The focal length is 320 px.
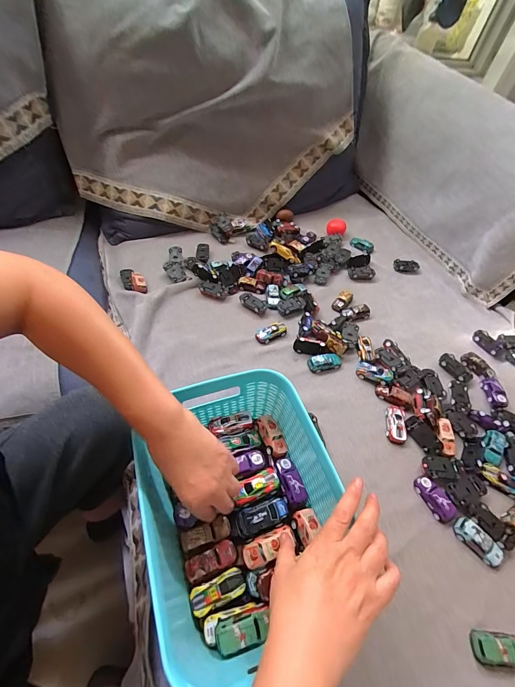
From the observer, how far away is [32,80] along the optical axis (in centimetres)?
68.5

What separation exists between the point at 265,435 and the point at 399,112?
0.97m

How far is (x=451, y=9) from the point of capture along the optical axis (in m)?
1.33

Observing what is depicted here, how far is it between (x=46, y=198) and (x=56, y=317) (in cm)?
68.8

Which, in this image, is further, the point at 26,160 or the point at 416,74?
the point at 416,74

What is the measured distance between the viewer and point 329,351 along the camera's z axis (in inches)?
24.10

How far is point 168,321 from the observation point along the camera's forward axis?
25.72 inches

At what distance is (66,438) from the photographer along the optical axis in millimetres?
440

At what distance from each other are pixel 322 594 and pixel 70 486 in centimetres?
37.1

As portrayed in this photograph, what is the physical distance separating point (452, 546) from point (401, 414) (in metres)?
0.19

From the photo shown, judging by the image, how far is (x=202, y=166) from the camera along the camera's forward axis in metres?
0.79

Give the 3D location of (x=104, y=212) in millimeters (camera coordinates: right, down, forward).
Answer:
(-397, -340, 838)

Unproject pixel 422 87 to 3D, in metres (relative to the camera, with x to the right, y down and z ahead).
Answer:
(0.429, -0.667, 0.841)

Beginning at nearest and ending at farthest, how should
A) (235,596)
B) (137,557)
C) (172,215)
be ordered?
(235,596) → (137,557) → (172,215)

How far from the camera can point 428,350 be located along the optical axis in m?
0.66

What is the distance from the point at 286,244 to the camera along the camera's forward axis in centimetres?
81.2

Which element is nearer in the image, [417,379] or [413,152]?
[417,379]

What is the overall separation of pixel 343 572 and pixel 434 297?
673mm

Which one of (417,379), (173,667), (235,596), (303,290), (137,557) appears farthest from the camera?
(303,290)

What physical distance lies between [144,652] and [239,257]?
0.70 metres

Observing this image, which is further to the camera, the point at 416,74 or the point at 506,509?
the point at 416,74

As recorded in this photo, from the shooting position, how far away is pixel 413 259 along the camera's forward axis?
0.82 metres

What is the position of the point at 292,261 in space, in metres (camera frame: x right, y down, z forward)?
(0.084, -0.196, 0.770)
